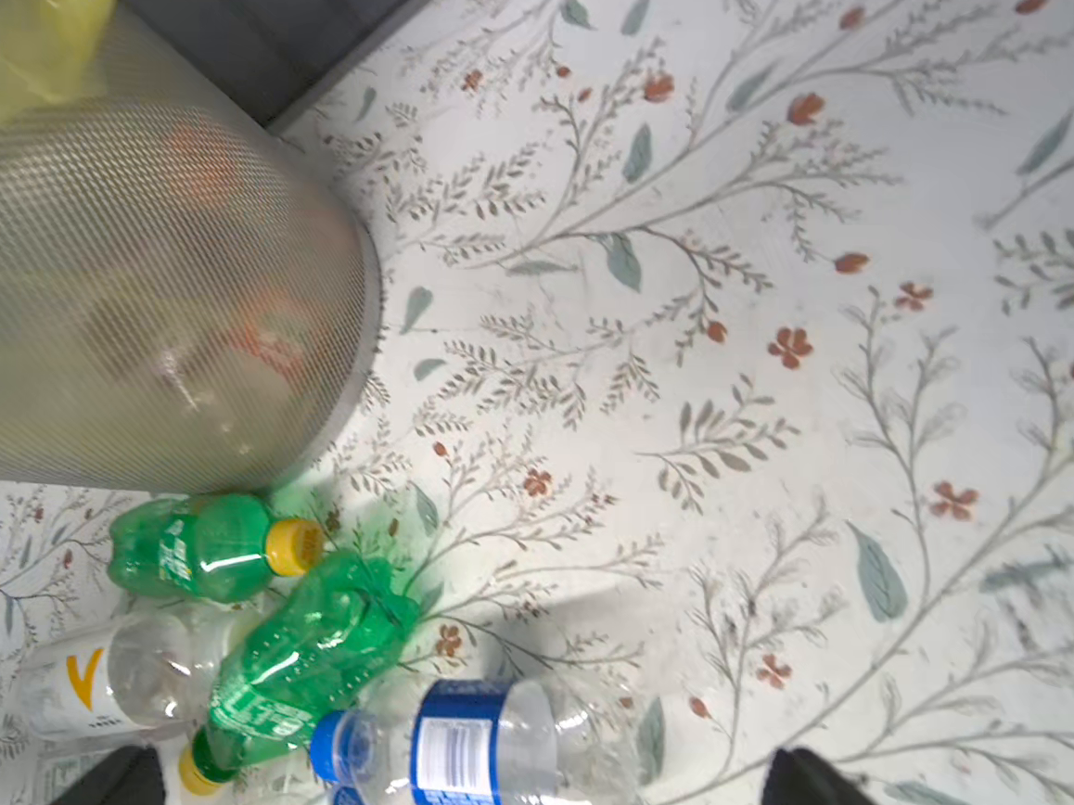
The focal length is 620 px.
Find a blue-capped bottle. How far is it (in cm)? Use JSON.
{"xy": [487, 758], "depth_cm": 23.9}
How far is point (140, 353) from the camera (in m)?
0.290
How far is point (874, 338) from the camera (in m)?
0.250
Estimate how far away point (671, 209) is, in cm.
30.8
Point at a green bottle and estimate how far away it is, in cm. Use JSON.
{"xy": [190, 545], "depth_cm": 35.8}
